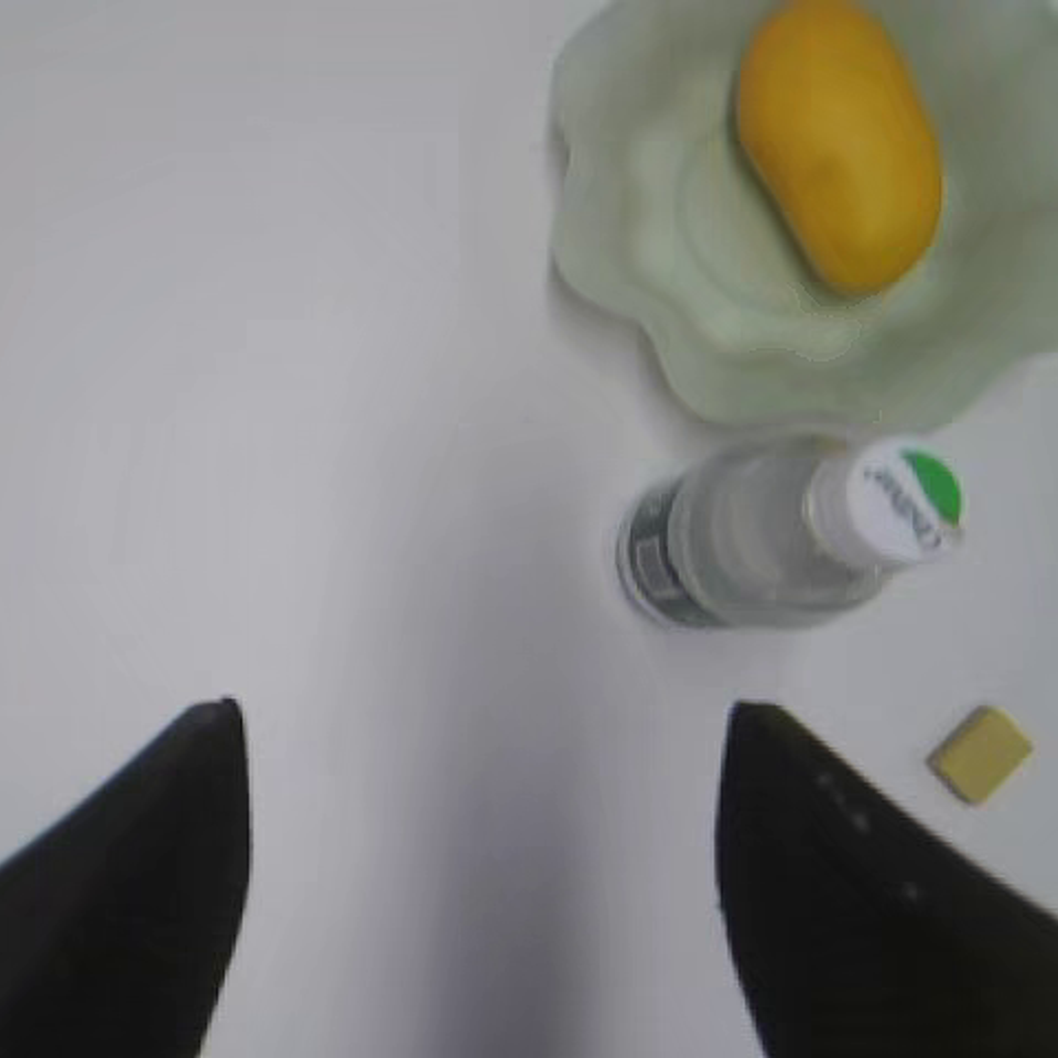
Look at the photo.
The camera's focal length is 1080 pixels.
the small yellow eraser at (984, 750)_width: 3 cm
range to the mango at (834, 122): 40 cm
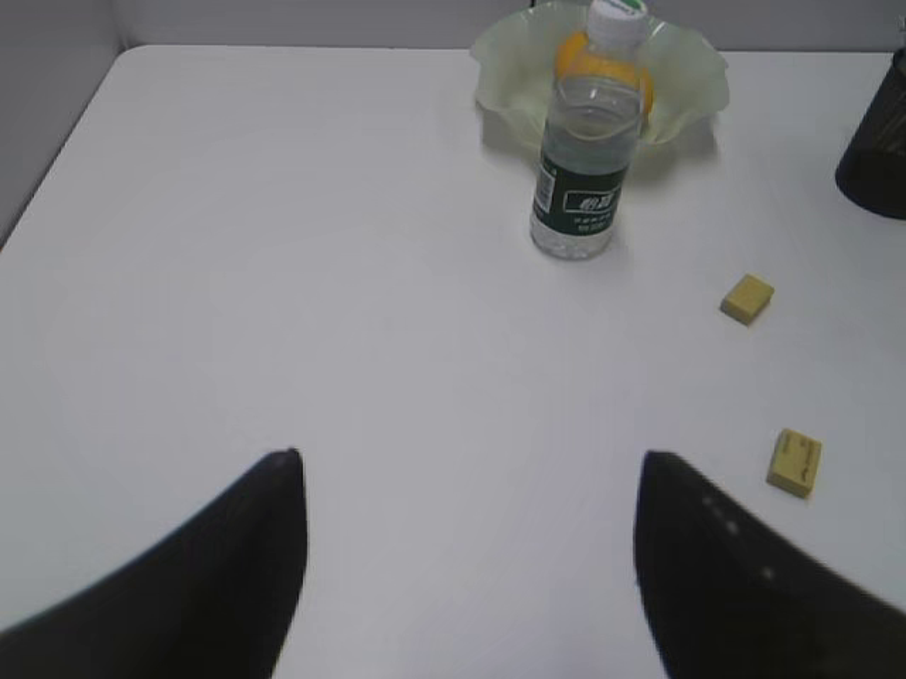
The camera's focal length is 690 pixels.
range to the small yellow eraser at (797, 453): 39 cm
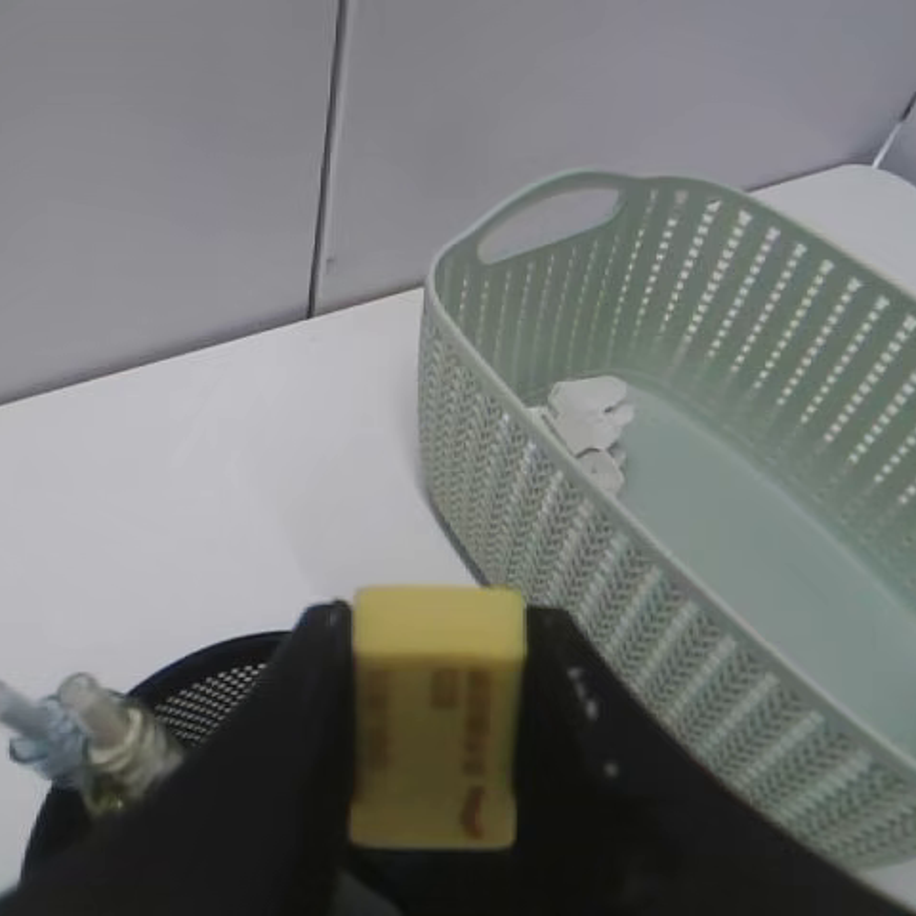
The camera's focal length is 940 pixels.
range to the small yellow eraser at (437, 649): 11 cm
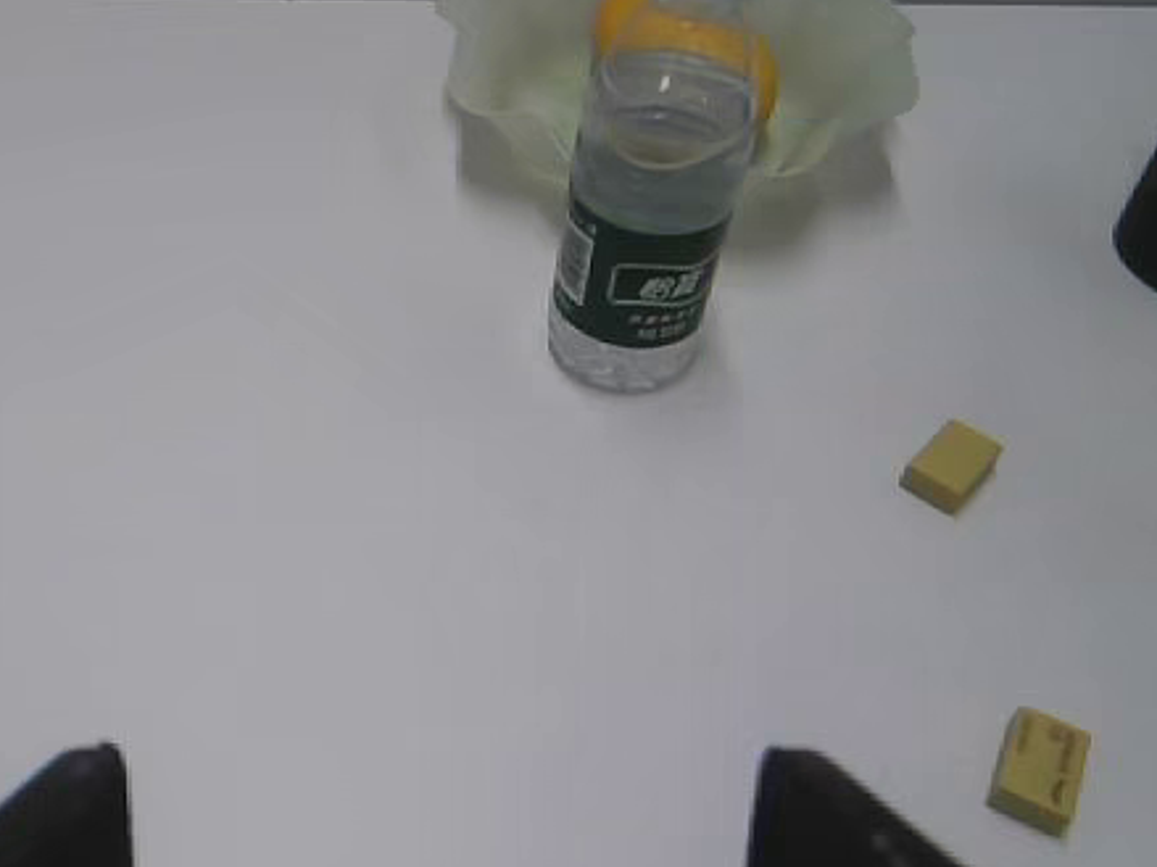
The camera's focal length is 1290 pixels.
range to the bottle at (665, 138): 42 cm
